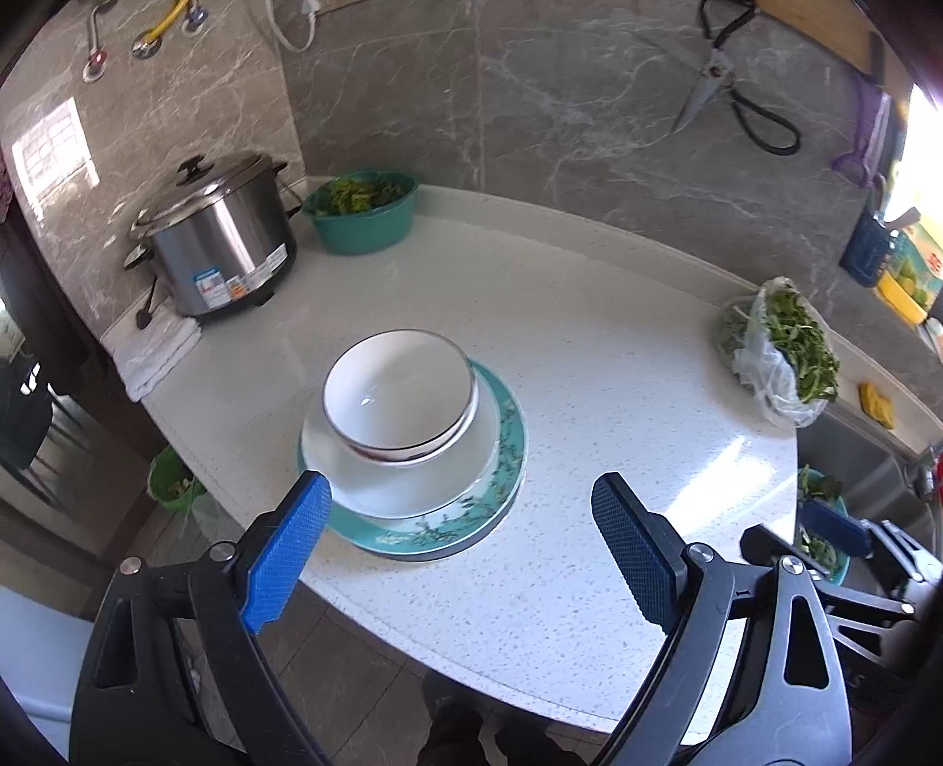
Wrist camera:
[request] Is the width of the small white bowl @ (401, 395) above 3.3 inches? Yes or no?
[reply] Yes.
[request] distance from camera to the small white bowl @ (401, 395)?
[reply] ~12.1 inches.
